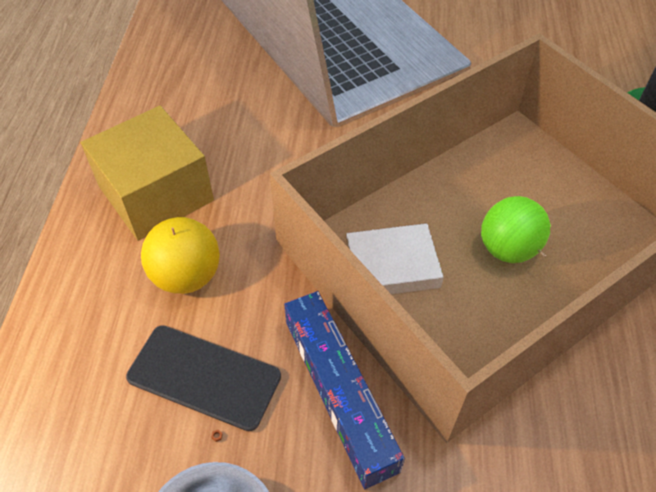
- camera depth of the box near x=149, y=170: 75 cm
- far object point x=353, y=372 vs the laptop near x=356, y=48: the laptop near x=356, y=48
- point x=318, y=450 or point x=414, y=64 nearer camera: point x=318, y=450
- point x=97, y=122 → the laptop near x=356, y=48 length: 38 cm
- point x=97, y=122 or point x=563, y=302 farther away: point x=97, y=122
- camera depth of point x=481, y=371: 56 cm
